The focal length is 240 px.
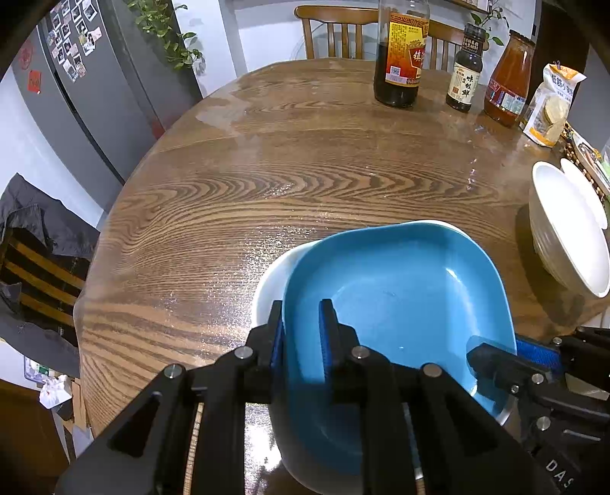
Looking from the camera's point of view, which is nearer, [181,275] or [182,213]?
[181,275]

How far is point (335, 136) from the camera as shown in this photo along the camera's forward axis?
228 mm

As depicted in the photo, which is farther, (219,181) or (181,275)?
(219,181)

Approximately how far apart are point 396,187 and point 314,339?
0.144 metres

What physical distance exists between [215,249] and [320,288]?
3.55 inches

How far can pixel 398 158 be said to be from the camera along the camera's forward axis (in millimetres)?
206

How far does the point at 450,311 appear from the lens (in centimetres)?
11.9

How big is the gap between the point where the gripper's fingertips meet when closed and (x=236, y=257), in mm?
67

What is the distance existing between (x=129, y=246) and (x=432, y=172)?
30.5cm

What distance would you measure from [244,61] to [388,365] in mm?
1448

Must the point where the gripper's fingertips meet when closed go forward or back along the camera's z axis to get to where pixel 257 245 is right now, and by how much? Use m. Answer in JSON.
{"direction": "forward", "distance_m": 0.039}

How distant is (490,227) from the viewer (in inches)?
6.36

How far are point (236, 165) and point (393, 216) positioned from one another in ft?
0.512

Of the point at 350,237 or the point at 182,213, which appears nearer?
the point at 350,237

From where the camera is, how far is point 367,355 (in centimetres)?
7.5

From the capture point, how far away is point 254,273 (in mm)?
158

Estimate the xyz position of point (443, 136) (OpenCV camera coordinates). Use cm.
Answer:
(16.7, -13.8, 22.6)

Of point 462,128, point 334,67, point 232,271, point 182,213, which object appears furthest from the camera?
point 334,67

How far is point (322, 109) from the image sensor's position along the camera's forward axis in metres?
0.261

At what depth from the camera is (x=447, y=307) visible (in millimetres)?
120

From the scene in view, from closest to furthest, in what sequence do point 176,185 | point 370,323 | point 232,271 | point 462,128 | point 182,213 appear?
1. point 370,323
2. point 232,271
3. point 182,213
4. point 176,185
5. point 462,128

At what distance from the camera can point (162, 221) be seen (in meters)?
0.191

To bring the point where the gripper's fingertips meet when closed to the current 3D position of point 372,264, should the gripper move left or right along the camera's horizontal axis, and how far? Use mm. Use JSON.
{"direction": "right", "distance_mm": 39}

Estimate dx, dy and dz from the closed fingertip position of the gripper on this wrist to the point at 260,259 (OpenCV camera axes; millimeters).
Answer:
(-32, -28, 33)

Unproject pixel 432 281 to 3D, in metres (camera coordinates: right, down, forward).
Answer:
(0.077, 0.020, 0.128)

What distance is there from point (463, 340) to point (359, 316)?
0.068 meters

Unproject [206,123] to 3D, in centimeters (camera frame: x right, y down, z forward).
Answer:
(-14.1, -17.6, 27.4)
